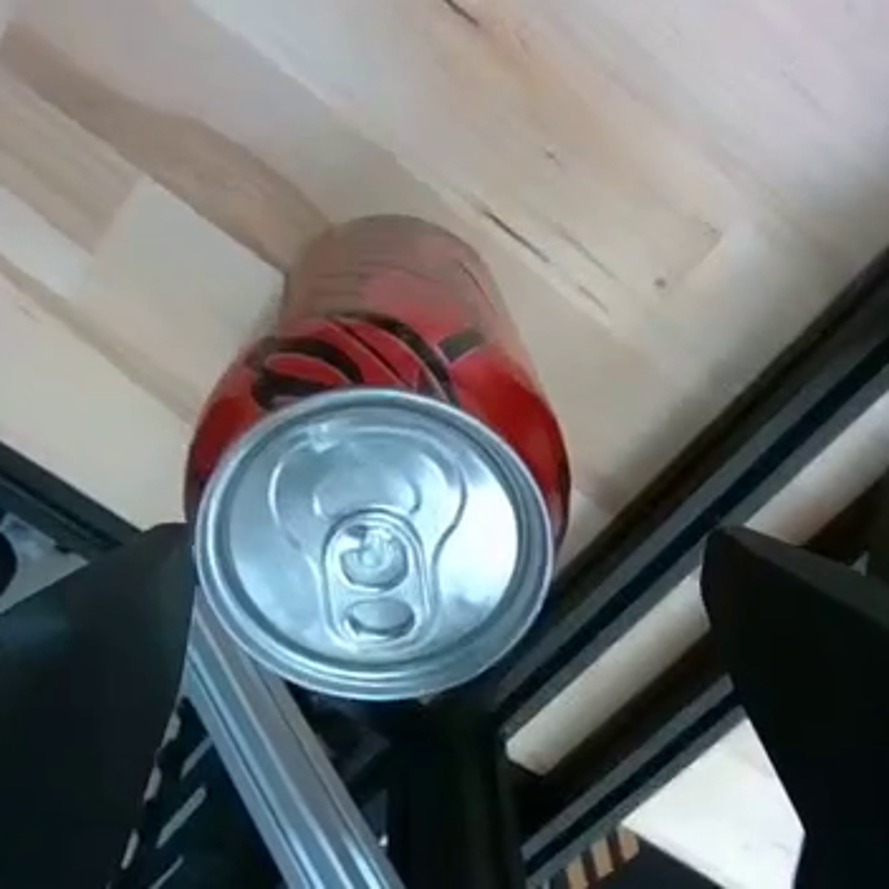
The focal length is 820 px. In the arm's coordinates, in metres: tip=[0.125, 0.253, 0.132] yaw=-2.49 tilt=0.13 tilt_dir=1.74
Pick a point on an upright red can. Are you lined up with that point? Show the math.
Upright red can: pixel (377, 541)
Going straight down, the gripper lands at: (468, 505)
Gap right in the picture: about -0.013 m
Gap up in the picture: about -0.005 m
Picture right, in the arm's axes = (cos(yaw), sin(yaw)) = (cos(-2.49), sin(-2.49)) = (-0.795, -0.606)
Picture up, in the arm's axes = (-sin(yaw), cos(yaw)) = (0.606, -0.795)
Move = gap right * picture right + gap up * picture up = -0.013 * (-0.795, -0.606) + (-0.005) * (0.606, -0.795) = (0.007, 0.012) m
Goal = tip + move = (0.125, 0.253) + (0.007, 0.012) = (0.132, 0.265) m
Distance to move = sqrt(0.007^2 + 0.012^2) = 0.014 m
Lined up (within 0.02 m)? 0.014 < 0.02, so yes
